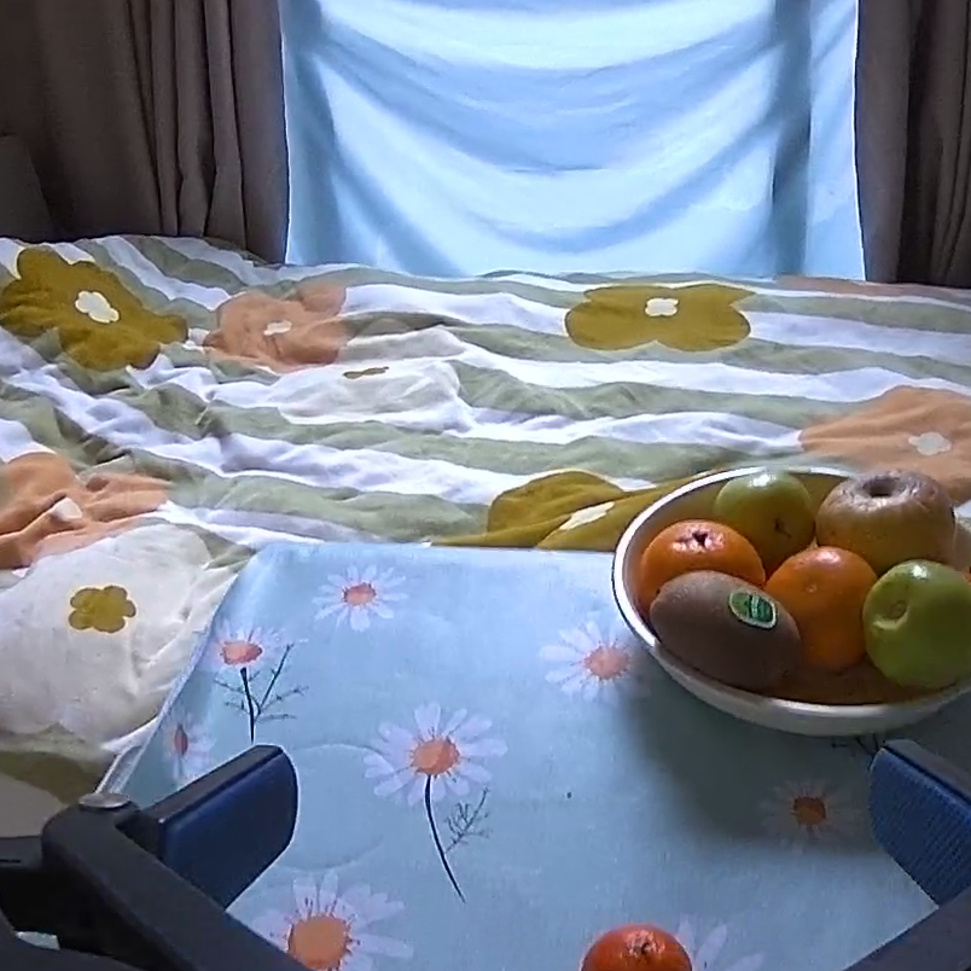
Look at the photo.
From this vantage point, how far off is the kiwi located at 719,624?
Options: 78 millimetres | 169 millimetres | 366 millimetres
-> 366 millimetres
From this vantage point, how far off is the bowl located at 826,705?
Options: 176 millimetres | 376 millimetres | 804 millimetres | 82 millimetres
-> 376 millimetres
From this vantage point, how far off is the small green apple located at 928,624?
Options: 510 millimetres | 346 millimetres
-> 346 millimetres
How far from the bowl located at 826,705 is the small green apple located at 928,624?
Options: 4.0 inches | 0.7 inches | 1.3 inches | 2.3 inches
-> 2.3 inches
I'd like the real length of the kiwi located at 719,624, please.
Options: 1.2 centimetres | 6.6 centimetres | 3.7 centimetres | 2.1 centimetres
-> 6.6 centimetres
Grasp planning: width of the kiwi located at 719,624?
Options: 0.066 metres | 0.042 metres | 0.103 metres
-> 0.042 metres
